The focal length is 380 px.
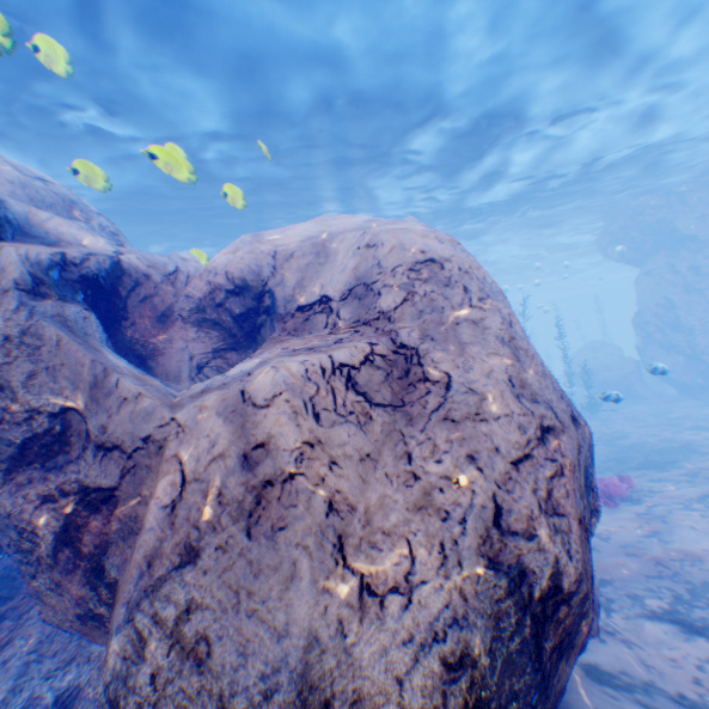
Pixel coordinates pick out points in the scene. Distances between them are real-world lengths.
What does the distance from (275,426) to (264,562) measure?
0.97 metres

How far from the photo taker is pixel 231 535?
9.05 feet

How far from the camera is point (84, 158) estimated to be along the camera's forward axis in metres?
13.9

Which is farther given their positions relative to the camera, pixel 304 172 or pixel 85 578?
pixel 304 172

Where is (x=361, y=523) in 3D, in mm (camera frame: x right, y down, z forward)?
(53, 1261, 2880)

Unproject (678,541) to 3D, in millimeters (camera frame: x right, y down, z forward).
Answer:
(6128, 3526, 7309)

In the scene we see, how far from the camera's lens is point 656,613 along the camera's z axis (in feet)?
17.7

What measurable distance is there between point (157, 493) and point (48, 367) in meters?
1.75

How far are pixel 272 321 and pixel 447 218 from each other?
2198 cm

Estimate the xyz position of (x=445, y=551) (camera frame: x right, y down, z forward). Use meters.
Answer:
(0.62, 1.34, 2.61)

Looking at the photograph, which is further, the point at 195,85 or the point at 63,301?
the point at 195,85

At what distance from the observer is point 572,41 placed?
1115 cm

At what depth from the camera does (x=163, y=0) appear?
28.1 ft

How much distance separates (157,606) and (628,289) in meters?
92.5

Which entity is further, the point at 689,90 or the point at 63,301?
the point at 689,90

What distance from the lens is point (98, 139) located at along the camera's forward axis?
42.6 ft

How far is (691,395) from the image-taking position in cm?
2189

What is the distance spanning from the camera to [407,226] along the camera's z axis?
213 inches

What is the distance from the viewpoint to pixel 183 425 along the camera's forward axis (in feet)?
11.1

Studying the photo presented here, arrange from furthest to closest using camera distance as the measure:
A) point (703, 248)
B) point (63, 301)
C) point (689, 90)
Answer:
point (703, 248) → point (689, 90) → point (63, 301)

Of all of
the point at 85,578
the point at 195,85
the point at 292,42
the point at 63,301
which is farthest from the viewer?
the point at 195,85

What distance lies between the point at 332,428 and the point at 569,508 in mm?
1949

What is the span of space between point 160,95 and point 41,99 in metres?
3.34
